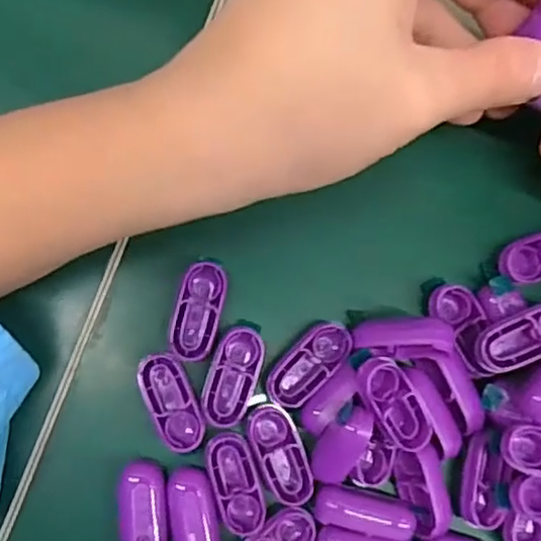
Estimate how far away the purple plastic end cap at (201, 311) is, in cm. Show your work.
Edges: (211, 260), (185, 361)
Real span ≈ 3.5 cm
Apparent span = √((211 - 185)² + (361 - 260)²) = 104 px
Focal length ≈ 660 px
Depth = focal length × real span / apparent span = 660 × 3.5 / 104 = 22.2 cm
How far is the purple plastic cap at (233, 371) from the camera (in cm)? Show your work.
Edges: (249, 326), (216, 428)
Real span ≈ 3.7 cm
Apparent span = √((249 - 216)² + (428 - 326)²) = 107 px
Depth = focal length × real span / apparent span = 660 × 3.7 / 107 = 22.8 cm
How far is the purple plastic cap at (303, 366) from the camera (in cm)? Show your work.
Edges: (344, 327), (272, 401)
Real span ≈ 3.5 cm
Apparent span = √((344 - 272)² + (401 - 327)²) = 103 px
Depth = focal length × real span / apparent span = 660 × 3.5 / 103 = 22.4 cm
